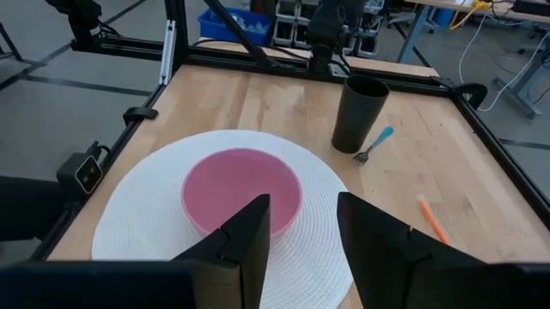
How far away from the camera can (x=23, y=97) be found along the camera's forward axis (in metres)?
1.87

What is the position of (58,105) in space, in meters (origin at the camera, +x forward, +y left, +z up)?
(1.844, 1.461, 0.340)

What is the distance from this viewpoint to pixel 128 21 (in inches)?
115.27

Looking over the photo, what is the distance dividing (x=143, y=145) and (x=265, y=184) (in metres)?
0.25

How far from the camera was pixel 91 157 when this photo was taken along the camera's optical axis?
1.307 ft

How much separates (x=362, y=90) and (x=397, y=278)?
1.541 feet

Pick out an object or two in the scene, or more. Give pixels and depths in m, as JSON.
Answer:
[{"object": "blue-handled fork", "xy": [372, 147], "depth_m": 0.548}, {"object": "black cup", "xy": [359, 113], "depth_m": 0.466}]

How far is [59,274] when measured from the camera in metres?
0.04

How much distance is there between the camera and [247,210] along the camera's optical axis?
8.5 cm

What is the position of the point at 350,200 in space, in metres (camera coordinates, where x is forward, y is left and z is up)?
(0.094, -0.025, -0.015)

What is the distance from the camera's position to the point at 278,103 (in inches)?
24.84

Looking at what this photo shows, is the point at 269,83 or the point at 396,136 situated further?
the point at 269,83

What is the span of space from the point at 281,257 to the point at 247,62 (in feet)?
1.73

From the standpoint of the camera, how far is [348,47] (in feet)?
7.33

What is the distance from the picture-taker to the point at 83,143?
160.9 cm

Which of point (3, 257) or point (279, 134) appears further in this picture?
point (3, 257)

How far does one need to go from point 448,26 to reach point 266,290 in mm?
4506

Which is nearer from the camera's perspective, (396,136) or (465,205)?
(465,205)
